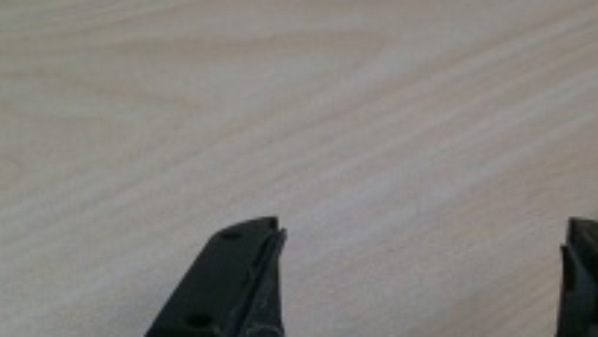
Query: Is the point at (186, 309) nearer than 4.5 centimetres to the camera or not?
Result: no
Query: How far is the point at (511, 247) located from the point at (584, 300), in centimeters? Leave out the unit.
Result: 5.7
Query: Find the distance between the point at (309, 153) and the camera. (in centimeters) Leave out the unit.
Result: 14.9
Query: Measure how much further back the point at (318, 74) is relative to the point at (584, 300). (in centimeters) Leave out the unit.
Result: 8.1
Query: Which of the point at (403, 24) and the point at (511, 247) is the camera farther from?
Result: point at (403, 24)
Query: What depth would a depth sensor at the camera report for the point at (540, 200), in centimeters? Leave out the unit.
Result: 14.9
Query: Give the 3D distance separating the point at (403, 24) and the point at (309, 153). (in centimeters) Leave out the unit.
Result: 5.5
